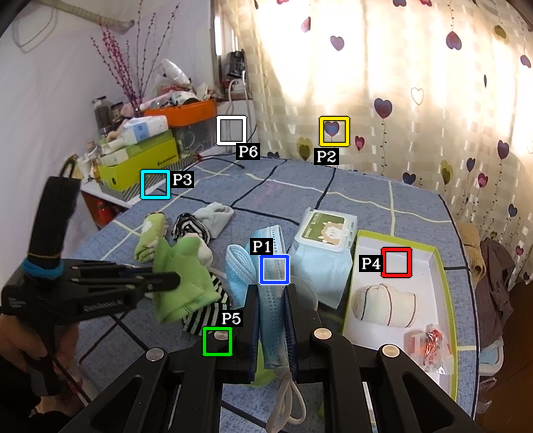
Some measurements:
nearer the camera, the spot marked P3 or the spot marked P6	spot marked P3
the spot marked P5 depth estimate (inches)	3
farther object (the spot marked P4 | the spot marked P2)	spot marked P2
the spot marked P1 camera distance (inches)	5
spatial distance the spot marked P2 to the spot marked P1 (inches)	23
